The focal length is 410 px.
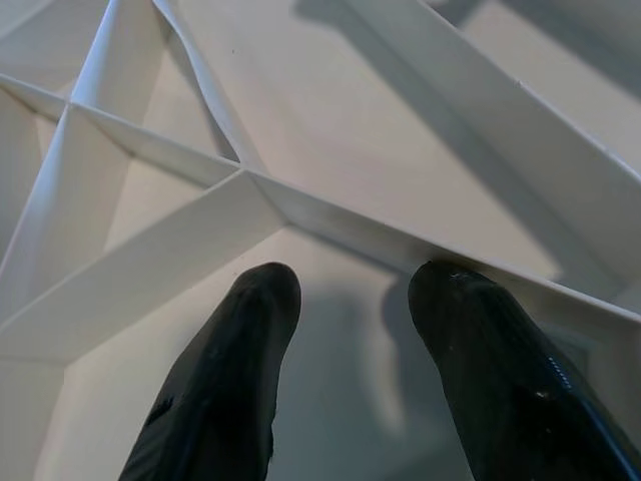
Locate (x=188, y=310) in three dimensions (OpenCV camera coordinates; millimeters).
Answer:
(-45, 23, 130)

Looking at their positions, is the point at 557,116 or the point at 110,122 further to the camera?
the point at 110,122

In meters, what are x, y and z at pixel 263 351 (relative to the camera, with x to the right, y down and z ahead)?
(-0.011, 0.019, 0.069)

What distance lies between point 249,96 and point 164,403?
132 mm

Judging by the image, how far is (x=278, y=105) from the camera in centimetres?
15.8

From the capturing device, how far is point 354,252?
0.123 metres

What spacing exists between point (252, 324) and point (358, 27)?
0.444ft

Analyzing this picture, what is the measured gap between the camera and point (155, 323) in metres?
0.132

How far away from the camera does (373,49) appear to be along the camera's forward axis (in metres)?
0.155

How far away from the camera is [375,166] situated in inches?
5.28

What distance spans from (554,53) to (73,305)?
0.178 meters

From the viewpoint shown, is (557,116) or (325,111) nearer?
(557,116)

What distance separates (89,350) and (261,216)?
0.243 ft

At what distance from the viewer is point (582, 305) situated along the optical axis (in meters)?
0.085

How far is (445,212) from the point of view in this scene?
123 millimetres

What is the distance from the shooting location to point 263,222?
127mm

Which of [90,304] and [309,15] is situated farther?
[309,15]

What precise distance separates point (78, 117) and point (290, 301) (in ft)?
0.386

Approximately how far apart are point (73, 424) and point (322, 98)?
5.46 inches

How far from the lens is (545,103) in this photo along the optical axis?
10.3 cm

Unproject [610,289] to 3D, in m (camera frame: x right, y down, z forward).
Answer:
(0.069, 0.013, 0.099)
